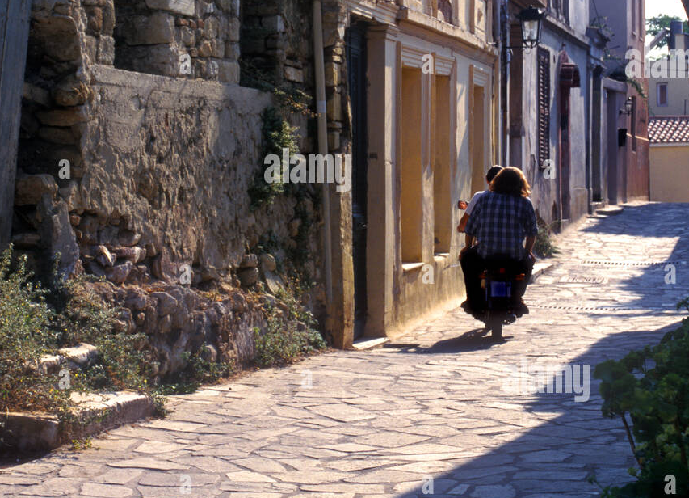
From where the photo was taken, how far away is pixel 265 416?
6.96 metres

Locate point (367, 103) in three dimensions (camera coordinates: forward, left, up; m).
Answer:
(11.70, -0.24, 1.47)

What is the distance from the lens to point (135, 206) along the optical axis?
7.53 metres

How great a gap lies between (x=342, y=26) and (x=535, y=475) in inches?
231

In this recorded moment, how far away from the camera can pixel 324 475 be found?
5.57m

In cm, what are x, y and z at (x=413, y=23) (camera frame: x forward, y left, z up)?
(1255, -75, 244)

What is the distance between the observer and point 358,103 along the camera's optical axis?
11.5m

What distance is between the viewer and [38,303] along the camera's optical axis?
6340 mm

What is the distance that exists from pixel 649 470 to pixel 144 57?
4972 mm

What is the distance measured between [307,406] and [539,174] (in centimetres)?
1390

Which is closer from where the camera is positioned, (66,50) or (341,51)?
(66,50)

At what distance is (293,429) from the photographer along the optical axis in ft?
21.7

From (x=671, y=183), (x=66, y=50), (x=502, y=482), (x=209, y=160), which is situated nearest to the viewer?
(x=502, y=482)

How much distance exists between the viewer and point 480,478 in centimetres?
550

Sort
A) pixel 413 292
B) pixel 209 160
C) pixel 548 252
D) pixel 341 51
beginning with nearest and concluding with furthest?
pixel 209 160 < pixel 341 51 < pixel 413 292 < pixel 548 252

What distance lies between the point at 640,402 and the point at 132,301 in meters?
3.86

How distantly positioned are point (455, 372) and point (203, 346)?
208cm

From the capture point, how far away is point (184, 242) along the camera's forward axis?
8.15 m

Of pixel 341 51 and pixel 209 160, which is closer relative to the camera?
pixel 209 160

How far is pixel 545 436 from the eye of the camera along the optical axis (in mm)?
6461

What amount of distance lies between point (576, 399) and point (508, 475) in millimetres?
2274

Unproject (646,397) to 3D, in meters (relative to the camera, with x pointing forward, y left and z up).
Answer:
(4.34, -1.11, -0.54)

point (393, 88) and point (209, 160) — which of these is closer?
point (209, 160)
